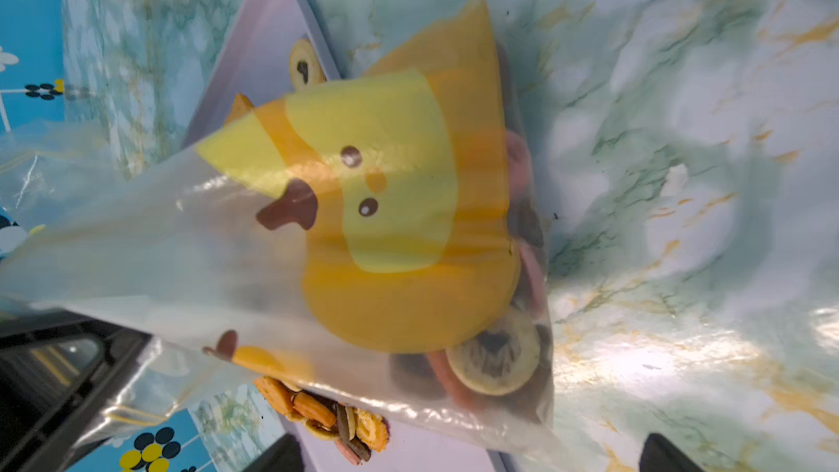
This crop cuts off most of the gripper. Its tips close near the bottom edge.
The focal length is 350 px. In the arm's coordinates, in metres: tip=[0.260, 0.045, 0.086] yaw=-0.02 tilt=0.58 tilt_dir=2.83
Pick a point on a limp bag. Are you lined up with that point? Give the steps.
Limp bag: at (325, 250)
Where the gripper would land: (556, 329)
Gap right in the image ≈ -0.054 m
Gap up in the image ≈ 0.045 m
Image right, in the arm's axes = (cos(yaw), sin(yaw)) = (cos(-0.02), sin(-0.02)) = (1.000, -0.020)
Image up, in the arm's axes = (-sin(yaw), cos(yaw)) = (0.020, 1.000)
Move = gap right · image right + gap up · image up = -0.054 · (1.000, -0.020) + 0.045 · (0.020, 1.000) = (-0.053, 0.046) m
Goal = tip + move = (0.260, 0.045) + (-0.053, 0.046) = (0.207, 0.091) m
Distance to move = √((-0.053)² + 0.046²) = 0.070 m
Lined up (within 0.02 m)? 0.070 ≥ 0.02, so no
